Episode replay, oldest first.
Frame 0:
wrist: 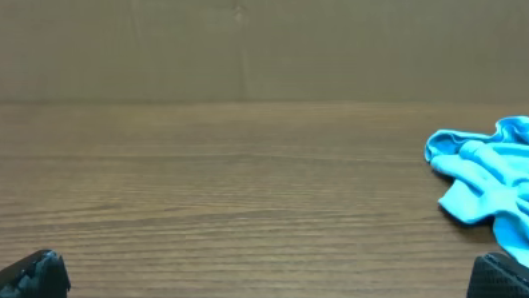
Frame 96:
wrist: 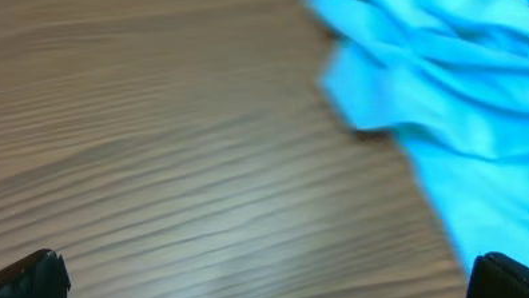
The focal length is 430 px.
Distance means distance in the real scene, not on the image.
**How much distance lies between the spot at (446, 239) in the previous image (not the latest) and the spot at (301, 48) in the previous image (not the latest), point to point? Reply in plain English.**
~32.5 centimetres

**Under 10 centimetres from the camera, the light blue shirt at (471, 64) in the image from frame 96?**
no

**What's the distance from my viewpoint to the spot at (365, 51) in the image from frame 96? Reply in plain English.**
Looks like 29.1 centimetres.

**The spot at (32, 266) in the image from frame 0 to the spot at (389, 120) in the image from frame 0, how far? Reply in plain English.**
Close to 51.9 centimetres.

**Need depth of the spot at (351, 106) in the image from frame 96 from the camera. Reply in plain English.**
28.7 centimetres, roughly.

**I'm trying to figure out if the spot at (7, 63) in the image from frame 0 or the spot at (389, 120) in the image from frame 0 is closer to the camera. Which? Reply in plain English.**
The spot at (389, 120) in the image from frame 0 is nearer the lens.

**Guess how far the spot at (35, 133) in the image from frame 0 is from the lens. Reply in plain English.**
Looks like 59.1 centimetres.

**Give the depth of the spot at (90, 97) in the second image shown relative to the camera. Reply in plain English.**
Depth: 30.0 centimetres.

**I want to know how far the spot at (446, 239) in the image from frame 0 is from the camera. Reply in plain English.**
The camera is 36.6 centimetres from the spot at (446, 239) in the image from frame 0.

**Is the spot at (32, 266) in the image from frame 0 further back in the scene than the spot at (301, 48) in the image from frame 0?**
no

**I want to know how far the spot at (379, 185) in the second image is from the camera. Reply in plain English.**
About 28.1 centimetres.

